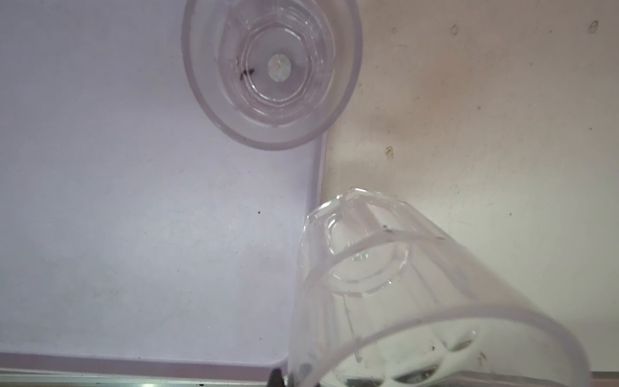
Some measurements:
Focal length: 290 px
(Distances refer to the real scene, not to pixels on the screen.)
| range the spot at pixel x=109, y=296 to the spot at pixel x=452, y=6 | 0.301 meters |
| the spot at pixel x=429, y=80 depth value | 0.188 meters |
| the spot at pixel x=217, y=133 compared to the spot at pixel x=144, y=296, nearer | the spot at pixel x=217, y=133 |
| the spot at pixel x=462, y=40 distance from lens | 0.183 meters |
